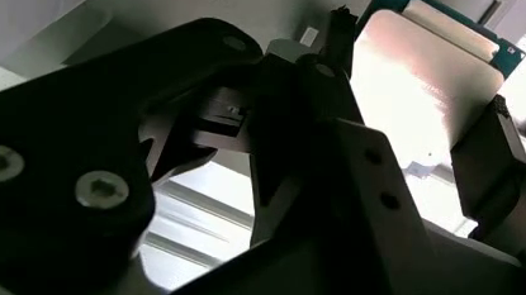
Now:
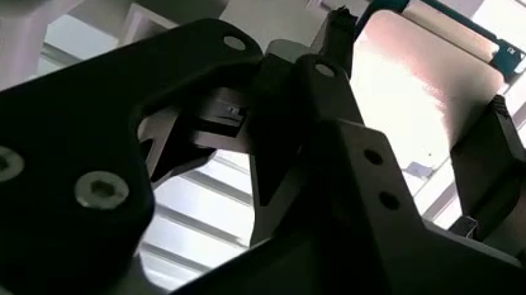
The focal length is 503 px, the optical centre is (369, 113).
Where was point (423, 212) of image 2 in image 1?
hidden
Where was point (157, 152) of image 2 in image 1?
on the gripper
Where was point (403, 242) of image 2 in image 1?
on the gripper
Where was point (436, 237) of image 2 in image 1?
on the gripper
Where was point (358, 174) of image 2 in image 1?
on the gripper
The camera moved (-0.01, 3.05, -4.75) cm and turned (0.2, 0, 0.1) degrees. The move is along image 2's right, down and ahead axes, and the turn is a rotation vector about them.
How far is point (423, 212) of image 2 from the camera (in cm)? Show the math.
Match in image 1: hidden, so can't triangulate
Depth by eye ≈ 32.8 cm
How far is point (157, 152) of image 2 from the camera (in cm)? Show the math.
Match in image 1: it moves with the camera, so can't triangulate
Depth by eye ≈ 9.8 cm
